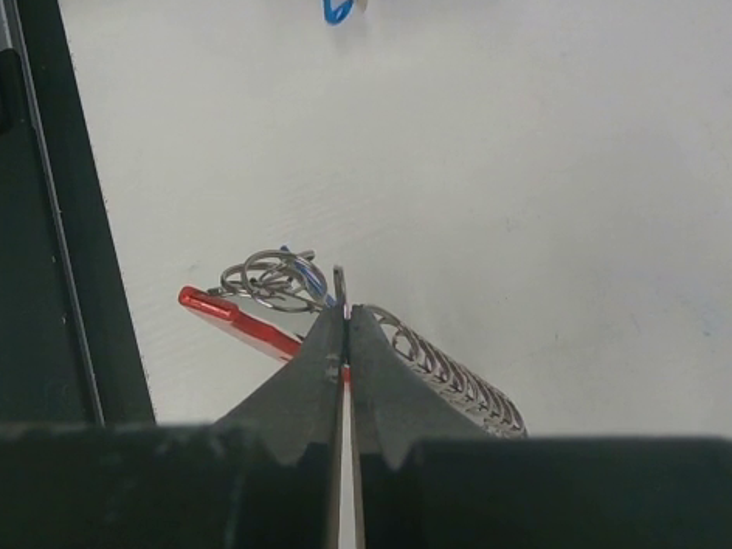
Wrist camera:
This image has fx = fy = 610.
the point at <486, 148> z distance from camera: 364 millimeters.
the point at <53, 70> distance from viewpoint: 404 millimeters.
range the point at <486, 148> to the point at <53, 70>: 297 millimeters.
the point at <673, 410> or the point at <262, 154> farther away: The point at <262, 154>.
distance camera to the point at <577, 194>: 353 millimeters.
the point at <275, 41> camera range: 395 millimeters.
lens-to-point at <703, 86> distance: 365 millimeters.
